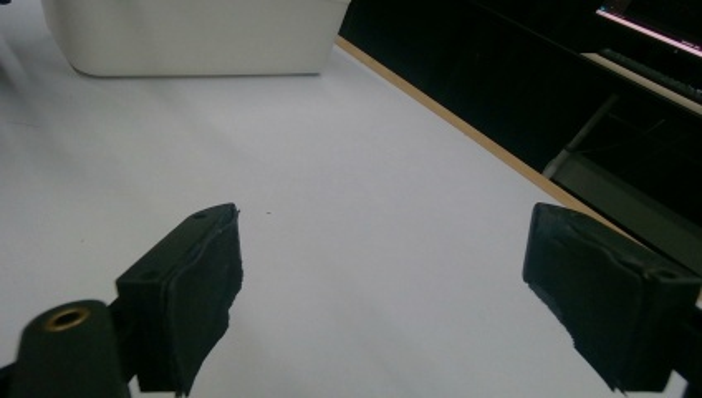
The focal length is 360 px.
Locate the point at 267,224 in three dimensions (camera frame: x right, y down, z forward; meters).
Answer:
(-0.054, 0.017, 0.237)

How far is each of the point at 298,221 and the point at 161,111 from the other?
0.15 metres

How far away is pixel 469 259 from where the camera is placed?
28.1 cm

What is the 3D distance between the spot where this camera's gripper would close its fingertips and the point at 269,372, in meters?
0.10

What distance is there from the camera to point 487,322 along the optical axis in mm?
238

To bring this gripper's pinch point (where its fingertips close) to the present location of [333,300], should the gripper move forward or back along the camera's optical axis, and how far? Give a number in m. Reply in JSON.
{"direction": "forward", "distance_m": 0.097}

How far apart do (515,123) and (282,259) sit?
1.91m

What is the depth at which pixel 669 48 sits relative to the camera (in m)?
1.26

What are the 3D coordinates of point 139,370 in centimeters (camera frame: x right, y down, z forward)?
(-3.6, 2.9, 6.1)

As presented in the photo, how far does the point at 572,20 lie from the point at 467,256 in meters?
1.60

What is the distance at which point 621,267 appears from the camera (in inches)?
2.64

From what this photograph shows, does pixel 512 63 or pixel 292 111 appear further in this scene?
pixel 512 63

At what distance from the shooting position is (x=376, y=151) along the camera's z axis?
36.0cm

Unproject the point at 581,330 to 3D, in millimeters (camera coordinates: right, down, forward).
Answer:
(51, 29, 78)

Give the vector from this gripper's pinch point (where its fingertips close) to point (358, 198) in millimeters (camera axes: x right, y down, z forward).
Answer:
(-2, -7, 180)

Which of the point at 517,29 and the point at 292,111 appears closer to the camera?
the point at 292,111

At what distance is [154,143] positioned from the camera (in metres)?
0.26

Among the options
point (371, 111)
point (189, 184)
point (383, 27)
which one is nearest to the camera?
point (189, 184)

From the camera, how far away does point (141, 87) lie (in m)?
0.31

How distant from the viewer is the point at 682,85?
1.20 m

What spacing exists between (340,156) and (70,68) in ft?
0.76

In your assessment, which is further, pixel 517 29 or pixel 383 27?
pixel 383 27

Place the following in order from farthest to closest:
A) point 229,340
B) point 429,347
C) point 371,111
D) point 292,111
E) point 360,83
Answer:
point 360,83, point 371,111, point 292,111, point 429,347, point 229,340

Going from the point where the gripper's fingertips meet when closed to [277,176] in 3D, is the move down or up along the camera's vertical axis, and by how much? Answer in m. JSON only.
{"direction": "up", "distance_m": 0.024}

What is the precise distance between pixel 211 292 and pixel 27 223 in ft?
0.57

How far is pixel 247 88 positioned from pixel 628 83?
1010mm

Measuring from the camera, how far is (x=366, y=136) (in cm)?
37.5
